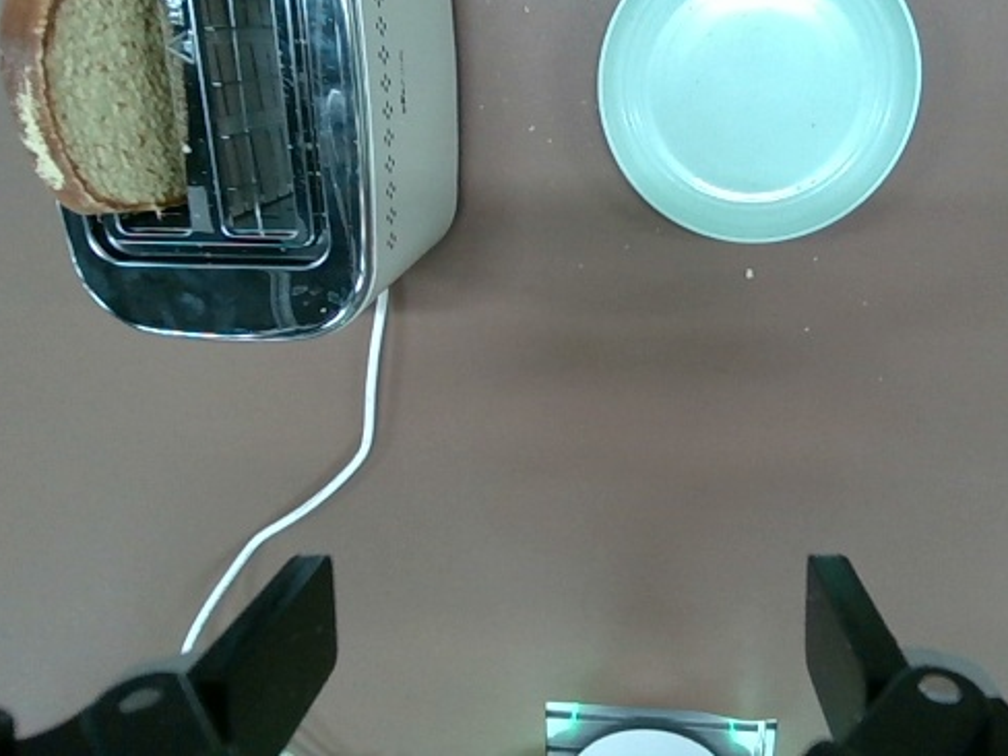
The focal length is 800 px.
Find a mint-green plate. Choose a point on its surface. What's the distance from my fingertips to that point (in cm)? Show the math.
Where the fingertips would meet: pixel (574, 571), depth ≈ 16.4 cm
Mint-green plate: pixel (763, 52), depth ≈ 50.4 cm
Ahead = object depth − fingertip depth = 50.4 − 16.4 = 34.0 cm
Right of the fingertips ≈ 9.8 cm
Down from the fingertips ≈ -19.9 cm
Total distance = √(ahead² + right² + down²) = √(34.0² + 9.8² + (-19.9)²) = 40.6 cm
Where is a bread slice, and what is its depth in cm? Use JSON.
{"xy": [91, 79], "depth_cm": 33.3}
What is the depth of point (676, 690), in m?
0.66
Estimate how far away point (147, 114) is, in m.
0.36
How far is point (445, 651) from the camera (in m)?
0.66
